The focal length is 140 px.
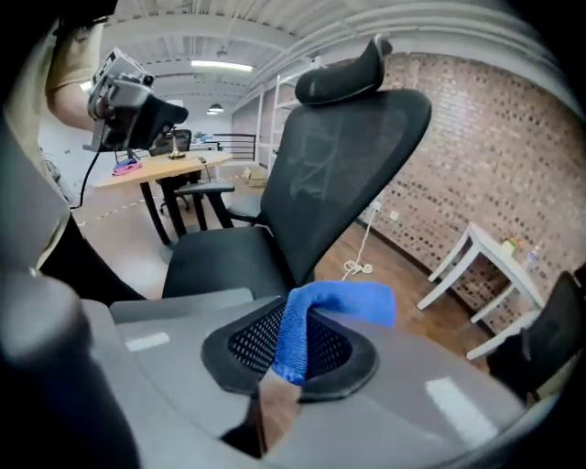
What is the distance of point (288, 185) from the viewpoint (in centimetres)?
39.5

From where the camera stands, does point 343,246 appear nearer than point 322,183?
No

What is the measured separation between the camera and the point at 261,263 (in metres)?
0.516

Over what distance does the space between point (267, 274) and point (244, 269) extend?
0.292 feet

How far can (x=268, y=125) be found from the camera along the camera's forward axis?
324.3 cm

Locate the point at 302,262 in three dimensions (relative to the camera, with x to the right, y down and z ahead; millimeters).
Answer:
(20, 73, 309)

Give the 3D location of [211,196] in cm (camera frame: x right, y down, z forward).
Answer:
(-35.6, -14.8, 54.2)

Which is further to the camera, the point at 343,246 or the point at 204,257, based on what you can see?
the point at 343,246

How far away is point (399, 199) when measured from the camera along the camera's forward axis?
1.305 metres

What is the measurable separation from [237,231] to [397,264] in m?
1.557

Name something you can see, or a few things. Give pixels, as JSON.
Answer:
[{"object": "cloth", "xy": [291, 334]}]

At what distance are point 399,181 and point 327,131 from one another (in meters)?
1.500

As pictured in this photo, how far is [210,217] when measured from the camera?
1492mm

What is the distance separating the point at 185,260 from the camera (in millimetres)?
455

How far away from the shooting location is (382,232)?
61.51 inches

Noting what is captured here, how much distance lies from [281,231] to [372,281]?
1.042 meters

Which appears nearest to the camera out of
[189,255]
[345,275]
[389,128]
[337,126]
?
[389,128]

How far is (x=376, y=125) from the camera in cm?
16.7
